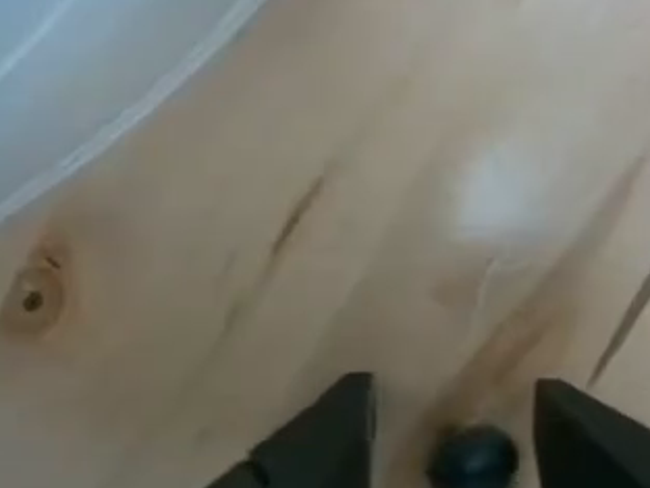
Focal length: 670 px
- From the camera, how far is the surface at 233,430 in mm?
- 111 mm
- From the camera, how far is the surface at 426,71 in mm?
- 104 mm
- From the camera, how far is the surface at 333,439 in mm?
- 80 mm
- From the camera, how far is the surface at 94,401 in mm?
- 111 mm
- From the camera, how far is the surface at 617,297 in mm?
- 106 mm
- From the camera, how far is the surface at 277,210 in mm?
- 107 mm
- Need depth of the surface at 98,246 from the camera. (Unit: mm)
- 109 mm
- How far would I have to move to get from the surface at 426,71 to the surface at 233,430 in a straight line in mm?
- 65 mm
